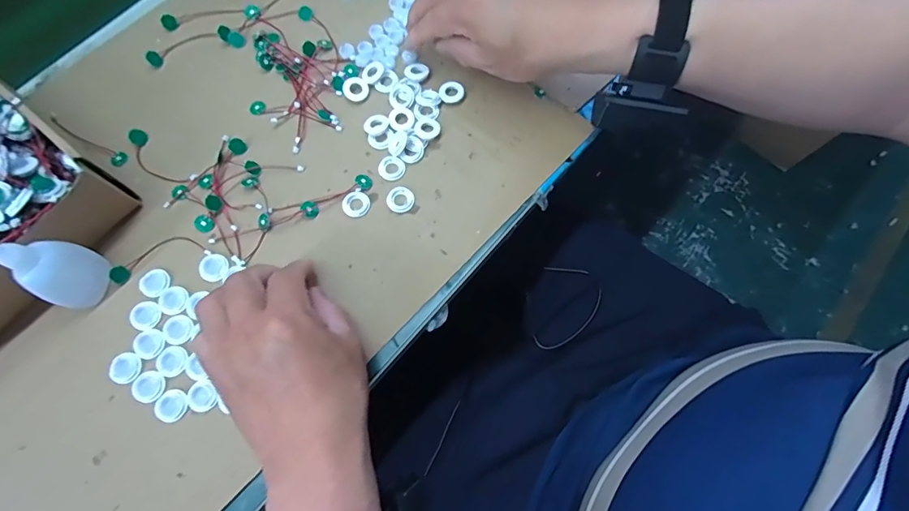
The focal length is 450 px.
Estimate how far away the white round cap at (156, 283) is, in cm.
36.5
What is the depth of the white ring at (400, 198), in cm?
38.8
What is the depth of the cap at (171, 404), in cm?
33.2
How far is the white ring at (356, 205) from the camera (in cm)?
38.6
